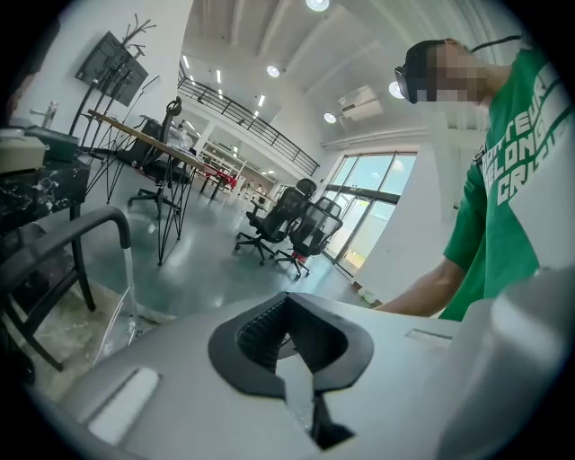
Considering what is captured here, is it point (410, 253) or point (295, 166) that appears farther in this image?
point (295, 166)

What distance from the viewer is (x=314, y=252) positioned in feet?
5.98

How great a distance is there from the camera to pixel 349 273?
3597 millimetres

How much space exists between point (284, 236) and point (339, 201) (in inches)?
165.11

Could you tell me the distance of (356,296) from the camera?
8.147 feet

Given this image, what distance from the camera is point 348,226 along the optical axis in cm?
440.6

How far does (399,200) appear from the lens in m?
2.85

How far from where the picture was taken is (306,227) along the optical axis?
5.826 feet

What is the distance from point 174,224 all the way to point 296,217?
4.746ft

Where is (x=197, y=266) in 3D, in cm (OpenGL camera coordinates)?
(-72.1, -31.0, -98.6)

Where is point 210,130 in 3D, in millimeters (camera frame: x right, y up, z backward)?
(-2875, 3786, -4209)

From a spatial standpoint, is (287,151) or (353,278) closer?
(353,278)

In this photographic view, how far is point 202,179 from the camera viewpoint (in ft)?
15.53

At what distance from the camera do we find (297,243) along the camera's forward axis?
1.80 m

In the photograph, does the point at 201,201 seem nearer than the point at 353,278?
Yes

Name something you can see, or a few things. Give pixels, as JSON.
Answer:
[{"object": "green shirt", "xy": [517, 180]}]

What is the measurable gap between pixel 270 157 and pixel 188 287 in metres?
6.04

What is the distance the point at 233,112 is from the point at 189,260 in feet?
20.72
